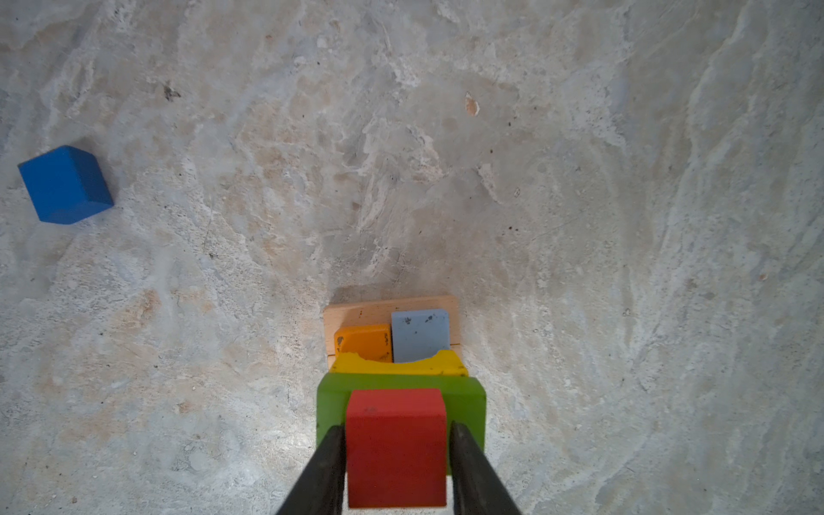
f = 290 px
**Question:** Robot, is the red cube at (395, 455) under 2 cm from your finger tips?
**Answer:** yes

